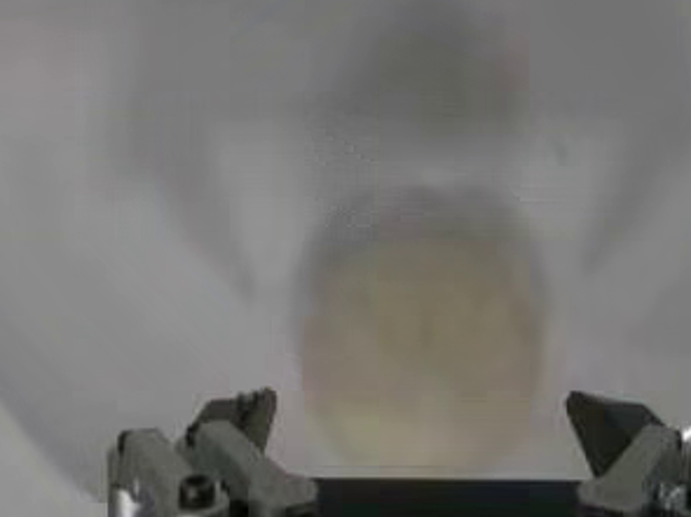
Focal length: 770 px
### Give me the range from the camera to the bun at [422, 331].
10.8 inches

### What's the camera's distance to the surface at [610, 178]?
10.7 inches

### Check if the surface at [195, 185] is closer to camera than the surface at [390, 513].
no

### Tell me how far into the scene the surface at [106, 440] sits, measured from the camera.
10.6 inches

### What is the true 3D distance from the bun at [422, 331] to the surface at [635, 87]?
4.6 inches

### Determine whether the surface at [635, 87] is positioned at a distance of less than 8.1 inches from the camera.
no

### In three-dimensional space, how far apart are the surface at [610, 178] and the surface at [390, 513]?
6.5 inches

